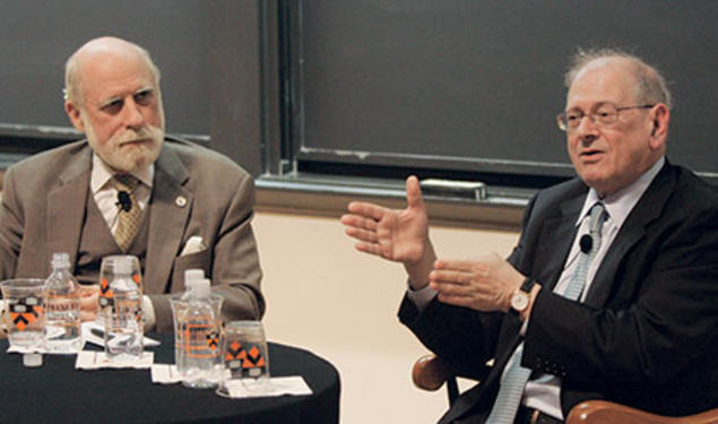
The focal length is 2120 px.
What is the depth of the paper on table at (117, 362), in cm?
539.7
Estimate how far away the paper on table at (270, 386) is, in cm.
501.7
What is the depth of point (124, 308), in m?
5.680
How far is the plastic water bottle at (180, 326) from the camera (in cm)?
521.9
